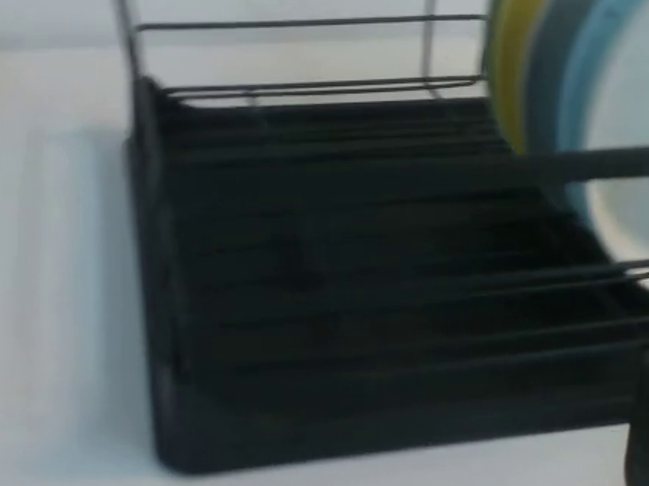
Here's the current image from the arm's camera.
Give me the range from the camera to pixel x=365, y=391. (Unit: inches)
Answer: approx. 14.5 in
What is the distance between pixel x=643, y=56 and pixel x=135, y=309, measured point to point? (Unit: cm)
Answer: approx. 25.7 cm
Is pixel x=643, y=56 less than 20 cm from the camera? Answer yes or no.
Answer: no
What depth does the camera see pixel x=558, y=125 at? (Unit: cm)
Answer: approx. 36.8 cm
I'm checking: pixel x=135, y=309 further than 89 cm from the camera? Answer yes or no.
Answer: no
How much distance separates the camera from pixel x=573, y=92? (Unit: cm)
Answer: approx. 36.2 cm
